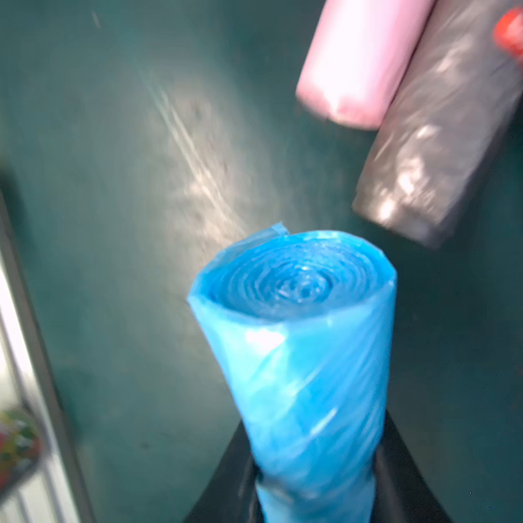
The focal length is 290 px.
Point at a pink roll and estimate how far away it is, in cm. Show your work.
Location: (366, 37)
Endpoints: (315, 32), (405, 70)
Apparent span = √((405 - 315)² + (70 - 32)²) = 98 px
Actual span ≈ 4.0 cm
Distance from the camera = focal length · actual span / apparent span = 290 · 4.0 / 98 = 11.8 cm
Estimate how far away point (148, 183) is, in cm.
16.9
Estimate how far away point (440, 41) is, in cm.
10.9
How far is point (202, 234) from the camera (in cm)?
16.8
